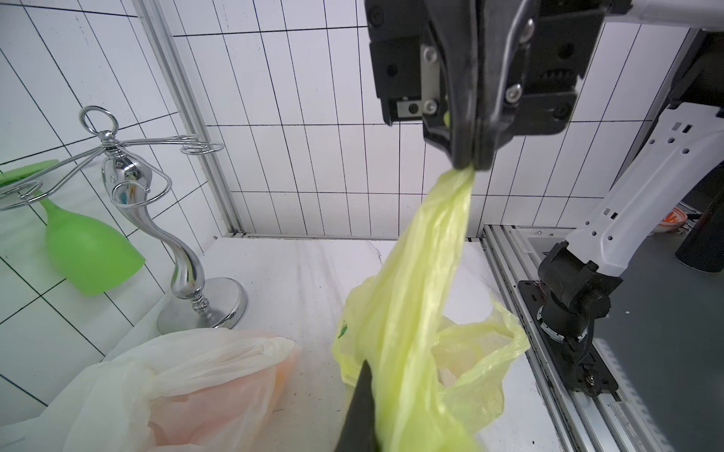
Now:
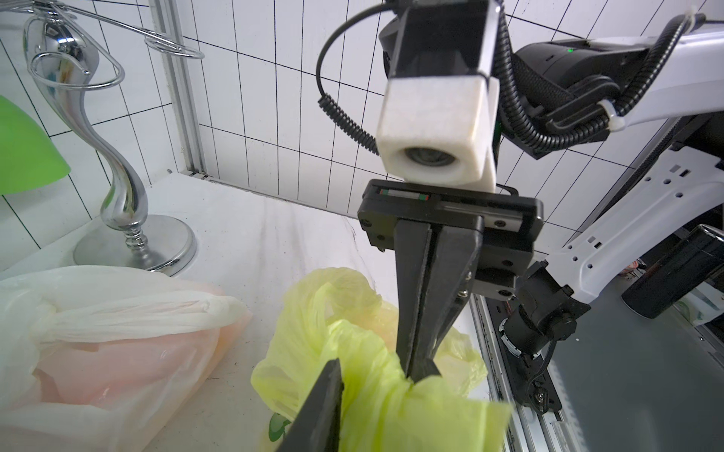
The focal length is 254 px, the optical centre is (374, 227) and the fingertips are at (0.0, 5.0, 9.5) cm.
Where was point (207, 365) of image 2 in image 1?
[271, 399]
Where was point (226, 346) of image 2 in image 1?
[283, 380]
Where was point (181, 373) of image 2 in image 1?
[252, 409]
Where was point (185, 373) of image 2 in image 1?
[255, 408]
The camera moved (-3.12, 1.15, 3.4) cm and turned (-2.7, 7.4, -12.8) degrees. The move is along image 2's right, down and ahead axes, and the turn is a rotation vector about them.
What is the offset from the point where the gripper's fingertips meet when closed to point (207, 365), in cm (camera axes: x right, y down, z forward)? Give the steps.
Match in image 1: (271, 399)
Lens distortion: small, but non-square pixels can throw off triangulation
Estimated depth ≈ 26.2 cm
Right of the camera ≈ -17.3 cm
Down from the camera ≈ 13.4 cm
Offset = (right, down, depth) − fingertips = (-17.3, 13.4, 26.2) − (0.0, 5.0, 9.5) = (-17.3, 8.4, 16.7) cm
Between the fingers? no
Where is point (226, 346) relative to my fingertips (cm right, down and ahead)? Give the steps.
Match in image 1: (283, 380)
Lens distortion: small, but non-square pixels can throw off triangulation
Estimated depth ≈ 28.5 cm
Right of the camera ≈ -16.8 cm
Down from the camera ≈ 12.6 cm
Offset = (right, down, depth) − fingertips = (-16.8, 12.6, 28.5) − (0.0, 5.0, 9.5) = (-16.8, 7.6, 19.0) cm
Between the fingers? no
